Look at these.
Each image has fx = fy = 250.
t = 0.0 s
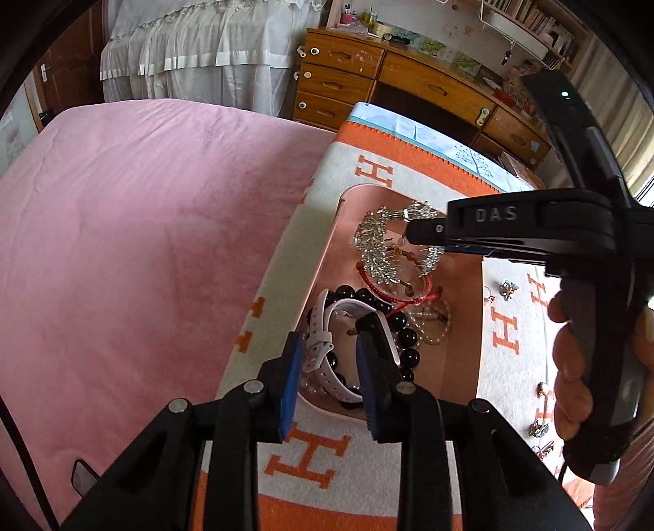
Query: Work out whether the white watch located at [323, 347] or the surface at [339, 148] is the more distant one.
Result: Farther: the surface at [339, 148]
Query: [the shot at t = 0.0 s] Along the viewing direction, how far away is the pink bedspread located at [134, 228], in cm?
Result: Depth: 33.0 cm.
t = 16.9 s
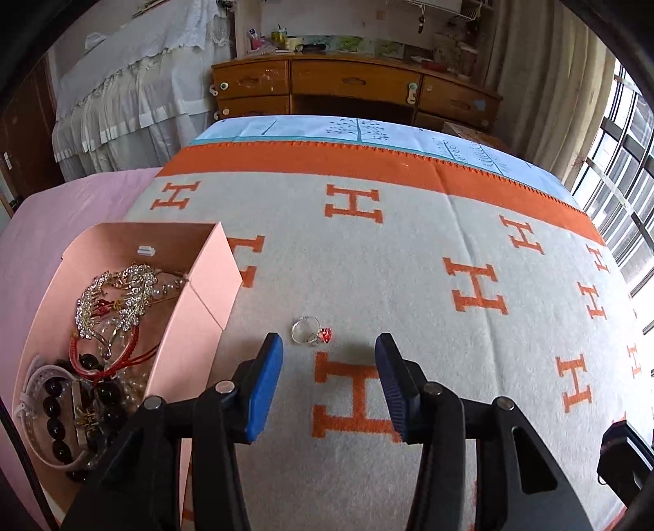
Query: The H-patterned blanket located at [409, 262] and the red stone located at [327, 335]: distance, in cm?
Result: Somewhere around 7.6 cm.
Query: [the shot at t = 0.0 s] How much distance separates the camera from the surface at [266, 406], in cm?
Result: It's about 7.2 cm away.
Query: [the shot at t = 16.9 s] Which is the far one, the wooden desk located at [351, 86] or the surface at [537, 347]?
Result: Farther: the wooden desk located at [351, 86]
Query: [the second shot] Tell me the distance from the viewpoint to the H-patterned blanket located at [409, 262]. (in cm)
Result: Close to 16.3 cm.
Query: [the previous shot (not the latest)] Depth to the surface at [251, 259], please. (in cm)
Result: Estimated at 34.5 cm.
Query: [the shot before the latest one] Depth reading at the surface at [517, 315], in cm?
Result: Around 22.4 cm.
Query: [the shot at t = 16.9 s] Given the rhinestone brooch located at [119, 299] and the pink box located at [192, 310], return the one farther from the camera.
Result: The rhinestone brooch is the farther one.
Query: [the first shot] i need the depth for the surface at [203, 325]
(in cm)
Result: The camera is 29.0 cm from the surface at [203, 325].
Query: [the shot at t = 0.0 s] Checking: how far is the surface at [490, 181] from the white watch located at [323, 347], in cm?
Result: 42.0 cm or so.
